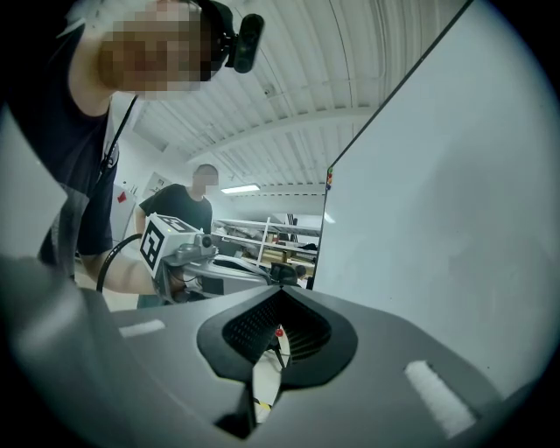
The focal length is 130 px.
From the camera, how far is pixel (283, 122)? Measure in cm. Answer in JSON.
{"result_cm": 144.1}
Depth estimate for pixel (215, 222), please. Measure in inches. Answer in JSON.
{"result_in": 142.2}
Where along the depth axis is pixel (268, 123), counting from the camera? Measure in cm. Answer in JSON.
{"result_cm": 156.6}
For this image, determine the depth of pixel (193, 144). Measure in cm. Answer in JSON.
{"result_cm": 216.1}
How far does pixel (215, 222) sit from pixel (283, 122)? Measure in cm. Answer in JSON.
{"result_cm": 319.9}
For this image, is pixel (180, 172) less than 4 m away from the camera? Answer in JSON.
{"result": true}
